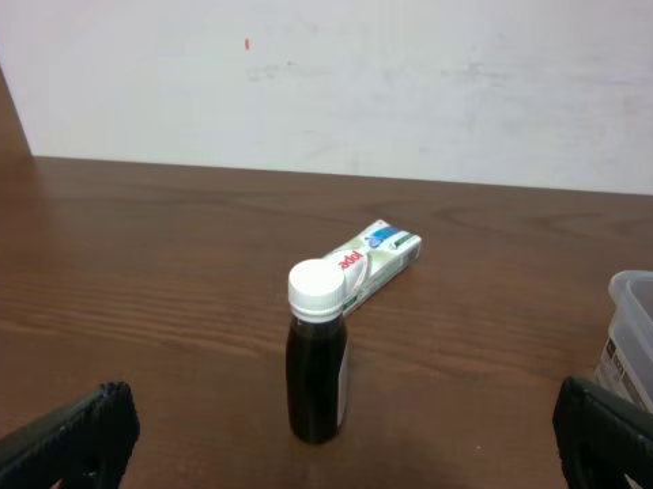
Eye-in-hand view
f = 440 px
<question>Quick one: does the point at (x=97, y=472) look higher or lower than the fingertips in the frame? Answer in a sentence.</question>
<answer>The point at (x=97, y=472) is lower in the frame.</answer>
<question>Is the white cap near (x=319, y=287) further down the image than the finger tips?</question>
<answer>No.</answer>
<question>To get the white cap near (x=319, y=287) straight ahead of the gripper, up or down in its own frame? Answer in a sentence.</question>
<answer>To aim directly at the white cap near (x=319, y=287), the end effector must shift, in its own frame, down.</answer>
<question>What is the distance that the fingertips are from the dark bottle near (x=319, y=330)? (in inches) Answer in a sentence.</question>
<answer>The dark bottle near (x=319, y=330) lies roughly 5.5 inches from the fingertips.</answer>
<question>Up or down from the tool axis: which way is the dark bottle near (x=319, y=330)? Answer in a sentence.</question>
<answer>In the tool frame, pointing straight at the dark bottle near (x=319, y=330) requires the gripper to move down.</answer>
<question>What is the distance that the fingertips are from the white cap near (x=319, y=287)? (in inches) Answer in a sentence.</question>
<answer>The white cap near (x=319, y=287) lies roughly 5.2 inches from the fingertips.</answer>
